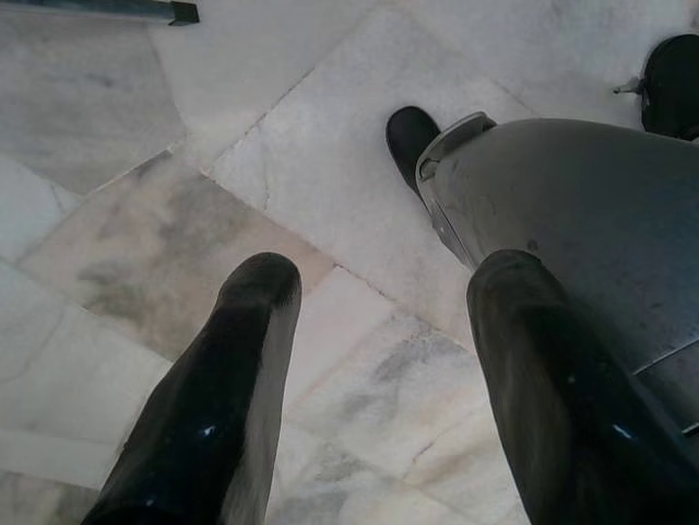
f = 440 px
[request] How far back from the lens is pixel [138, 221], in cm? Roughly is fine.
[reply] 60
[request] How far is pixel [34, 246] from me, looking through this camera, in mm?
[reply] 620
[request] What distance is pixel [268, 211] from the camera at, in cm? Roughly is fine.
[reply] 59
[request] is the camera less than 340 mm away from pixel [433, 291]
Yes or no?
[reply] no
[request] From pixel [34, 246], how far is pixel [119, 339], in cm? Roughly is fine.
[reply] 18
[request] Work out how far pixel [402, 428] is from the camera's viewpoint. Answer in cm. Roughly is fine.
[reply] 70
